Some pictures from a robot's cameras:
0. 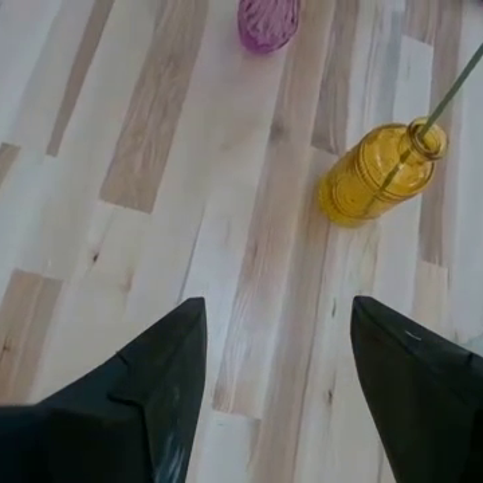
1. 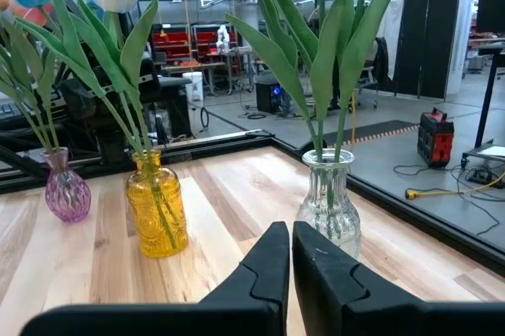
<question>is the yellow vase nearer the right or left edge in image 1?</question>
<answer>left</answer>
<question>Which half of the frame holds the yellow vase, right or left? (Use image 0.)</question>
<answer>right</answer>
